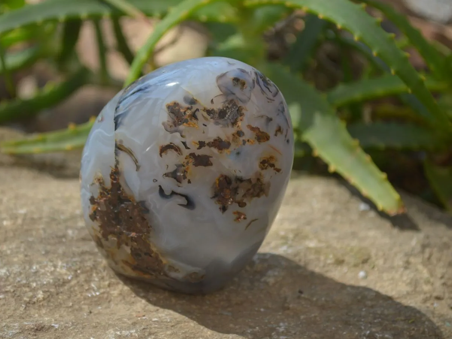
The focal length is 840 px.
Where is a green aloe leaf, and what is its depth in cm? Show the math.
Pixel: (333, 139)
Opposite edges: (269, 65), (396, 213)
Span in the image = √((396 - 269)² + (213 - 65)²) = 195 px
Real span ≈ 9.5 cm
Depth = focal length × real span / span in the image = 840 × 9.5 / 195 = 40.9 cm
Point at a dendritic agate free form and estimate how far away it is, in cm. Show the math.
Pixel: (188, 173)
Opposite edges: (135, 276), (243, 63)
Span in the image = √((243 - 135)² + (276 - 63)²) = 239 px
Real span ≈ 8.5 cm
Depth = focal length × real span / span in the image = 840 × 8.5 / 239 = 29.9 cm
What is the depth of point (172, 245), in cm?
30.7
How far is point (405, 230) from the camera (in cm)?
40.2
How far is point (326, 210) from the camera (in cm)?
41.4
